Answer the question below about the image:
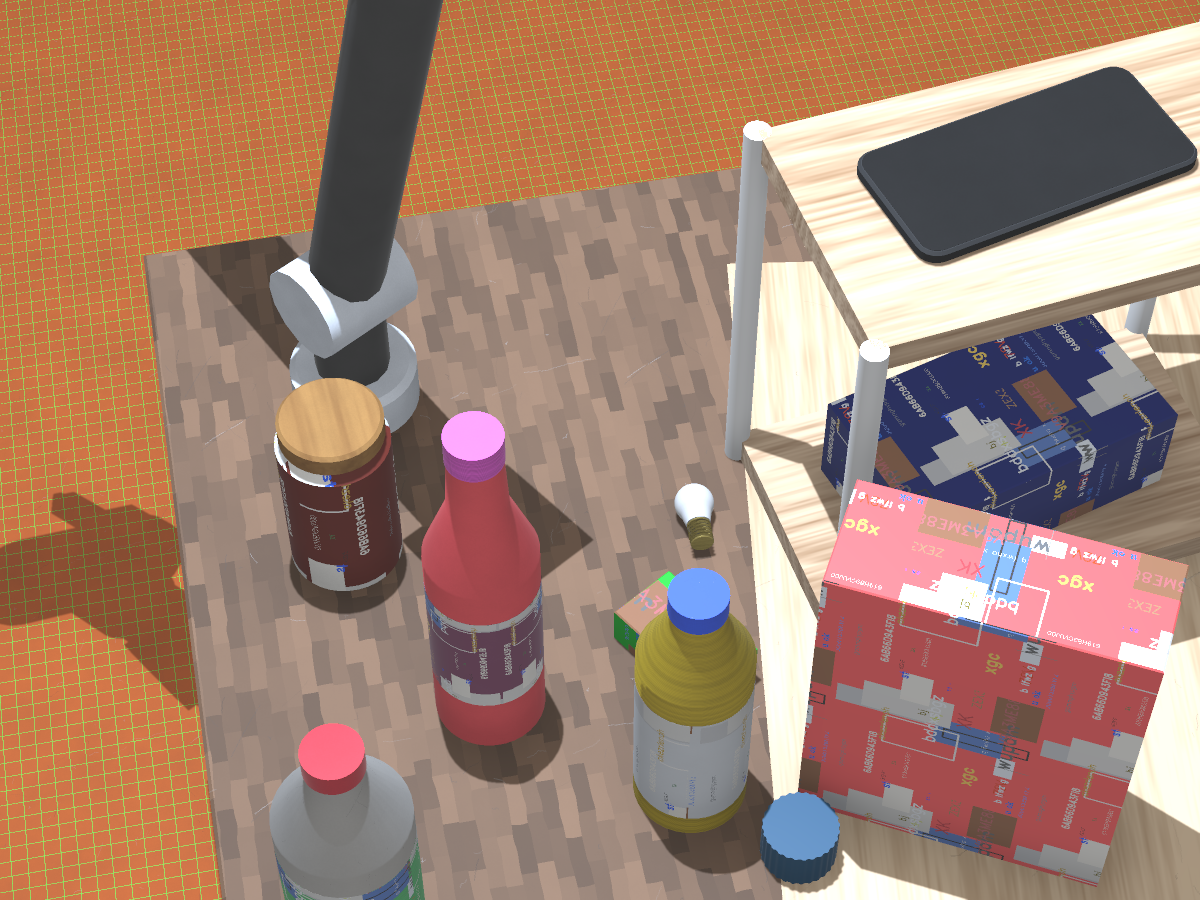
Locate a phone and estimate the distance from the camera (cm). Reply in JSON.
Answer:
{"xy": [1025, 164], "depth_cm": 125.9}

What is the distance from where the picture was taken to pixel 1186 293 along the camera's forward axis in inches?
61.71

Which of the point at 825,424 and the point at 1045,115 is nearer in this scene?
the point at 1045,115

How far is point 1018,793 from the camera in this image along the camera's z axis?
4.169 feet

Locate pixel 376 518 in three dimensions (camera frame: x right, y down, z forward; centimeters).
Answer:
(-12.2, 3.7, 138.6)

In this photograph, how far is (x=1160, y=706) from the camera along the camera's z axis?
4.537 ft

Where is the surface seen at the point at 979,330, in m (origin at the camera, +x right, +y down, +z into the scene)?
(0.181, -0.057, 1.211)

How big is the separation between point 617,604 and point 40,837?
862 millimetres

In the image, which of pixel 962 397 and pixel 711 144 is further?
pixel 711 144

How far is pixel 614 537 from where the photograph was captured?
57.28 inches

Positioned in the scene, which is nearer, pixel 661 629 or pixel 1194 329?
pixel 661 629

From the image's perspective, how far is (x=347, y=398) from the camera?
53.57 inches

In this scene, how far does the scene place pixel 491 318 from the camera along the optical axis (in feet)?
5.109

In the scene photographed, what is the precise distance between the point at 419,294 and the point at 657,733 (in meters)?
0.407

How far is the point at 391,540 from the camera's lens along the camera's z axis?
4.643 ft

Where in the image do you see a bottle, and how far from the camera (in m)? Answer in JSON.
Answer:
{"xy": [344, 824], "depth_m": 1.165}

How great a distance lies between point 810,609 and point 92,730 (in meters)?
0.941

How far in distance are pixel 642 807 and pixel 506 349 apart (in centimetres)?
32.9

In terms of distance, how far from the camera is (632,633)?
1.389 m
